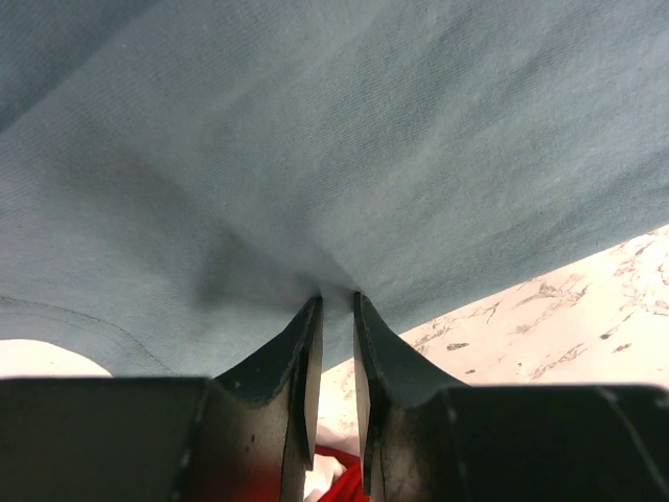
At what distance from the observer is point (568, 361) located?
22.8 cm

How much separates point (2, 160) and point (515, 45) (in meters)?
0.12

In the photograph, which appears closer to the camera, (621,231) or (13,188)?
(13,188)

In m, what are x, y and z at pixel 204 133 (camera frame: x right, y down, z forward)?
(-0.031, -0.028, 0.094)

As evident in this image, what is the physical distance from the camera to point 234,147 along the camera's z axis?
98 mm

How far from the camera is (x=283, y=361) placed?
8.6cm

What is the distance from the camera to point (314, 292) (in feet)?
0.48

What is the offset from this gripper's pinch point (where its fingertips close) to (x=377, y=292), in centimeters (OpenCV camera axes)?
(1.6, -0.4, 0.4)

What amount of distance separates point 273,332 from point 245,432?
0.12 meters

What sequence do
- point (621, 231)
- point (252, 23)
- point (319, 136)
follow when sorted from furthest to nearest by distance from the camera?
point (621, 231) > point (319, 136) > point (252, 23)

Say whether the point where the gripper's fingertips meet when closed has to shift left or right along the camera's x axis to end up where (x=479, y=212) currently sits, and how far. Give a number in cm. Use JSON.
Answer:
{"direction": "right", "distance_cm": 4.6}

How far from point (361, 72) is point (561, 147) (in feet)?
0.21

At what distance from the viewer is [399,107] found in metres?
0.10

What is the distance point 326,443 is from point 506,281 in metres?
0.17

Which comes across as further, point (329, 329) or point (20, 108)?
point (329, 329)

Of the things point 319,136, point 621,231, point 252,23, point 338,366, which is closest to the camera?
point 252,23

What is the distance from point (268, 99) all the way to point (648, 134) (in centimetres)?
10.7

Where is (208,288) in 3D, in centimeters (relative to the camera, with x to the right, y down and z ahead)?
(-4.4, 1.2, 13.6)

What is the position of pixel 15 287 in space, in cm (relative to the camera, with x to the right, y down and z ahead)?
(-9.6, 1.0, 11.9)

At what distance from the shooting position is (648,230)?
14.9cm

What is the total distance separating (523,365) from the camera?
22.3 cm

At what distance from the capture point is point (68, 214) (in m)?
0.10

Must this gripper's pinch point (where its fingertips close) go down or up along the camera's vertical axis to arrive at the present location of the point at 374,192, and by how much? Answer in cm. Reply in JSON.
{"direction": "up", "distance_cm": 3.6}

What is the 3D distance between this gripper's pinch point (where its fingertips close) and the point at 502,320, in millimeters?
82

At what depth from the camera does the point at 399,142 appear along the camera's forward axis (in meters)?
0.11

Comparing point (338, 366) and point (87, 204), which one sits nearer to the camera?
point (87, 204)
